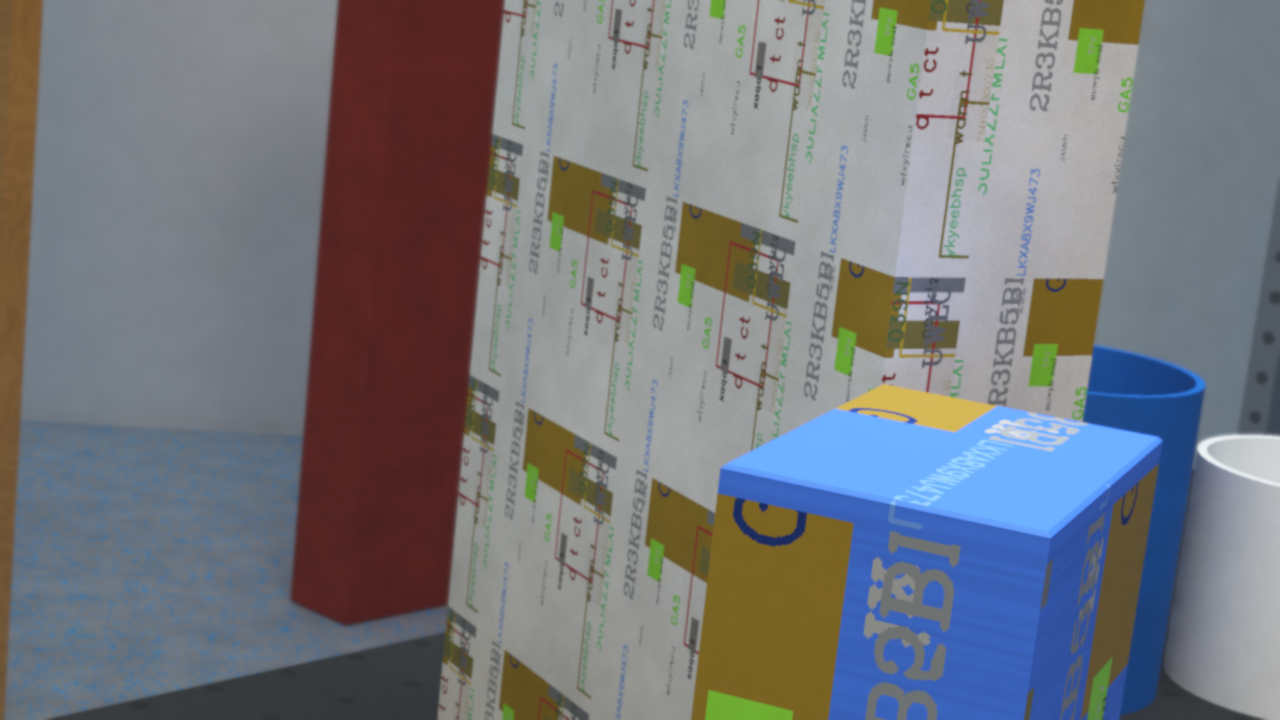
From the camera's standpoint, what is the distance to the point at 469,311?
3107mm

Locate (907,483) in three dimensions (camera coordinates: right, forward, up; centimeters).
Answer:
(4.8, 42.9, -2.2)

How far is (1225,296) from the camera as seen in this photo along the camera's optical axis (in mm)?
4253

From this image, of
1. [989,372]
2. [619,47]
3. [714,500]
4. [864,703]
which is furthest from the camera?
[619,47]

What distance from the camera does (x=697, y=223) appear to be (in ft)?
1.922

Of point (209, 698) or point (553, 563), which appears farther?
point (209, 698)

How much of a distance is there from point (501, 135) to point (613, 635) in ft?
0.489

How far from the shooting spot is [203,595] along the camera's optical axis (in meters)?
3.137

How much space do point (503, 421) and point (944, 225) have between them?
7.81 inches

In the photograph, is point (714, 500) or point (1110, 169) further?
point (714, 500)

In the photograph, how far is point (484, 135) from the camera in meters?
3.057

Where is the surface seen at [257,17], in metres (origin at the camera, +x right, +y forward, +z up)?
(-0.609, 3.826, 0.545)

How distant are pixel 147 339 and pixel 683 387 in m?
3.414

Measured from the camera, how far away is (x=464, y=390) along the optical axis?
3.132 meters

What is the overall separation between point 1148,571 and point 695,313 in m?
0.281

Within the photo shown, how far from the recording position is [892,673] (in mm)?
421

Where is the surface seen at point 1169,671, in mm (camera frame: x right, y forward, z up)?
(190, 861, -112)

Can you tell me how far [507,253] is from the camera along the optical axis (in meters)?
0.677

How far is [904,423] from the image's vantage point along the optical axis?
47.5 centimetres

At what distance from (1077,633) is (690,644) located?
0.164 meters

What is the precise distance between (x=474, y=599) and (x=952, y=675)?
29.9 centimetres

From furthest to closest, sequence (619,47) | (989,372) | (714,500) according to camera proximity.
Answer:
(619,47), (714,500), (989,372)
